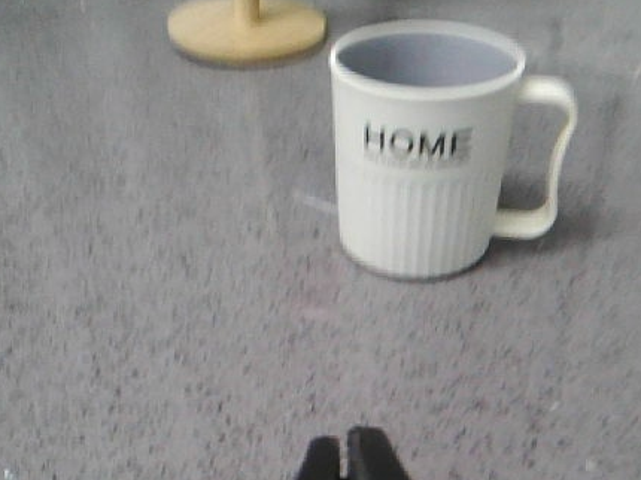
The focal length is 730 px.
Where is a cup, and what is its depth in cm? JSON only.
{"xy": [447, 148], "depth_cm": 30.3}
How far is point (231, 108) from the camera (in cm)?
49.5
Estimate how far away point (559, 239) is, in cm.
37.6
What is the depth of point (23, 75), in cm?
53.7
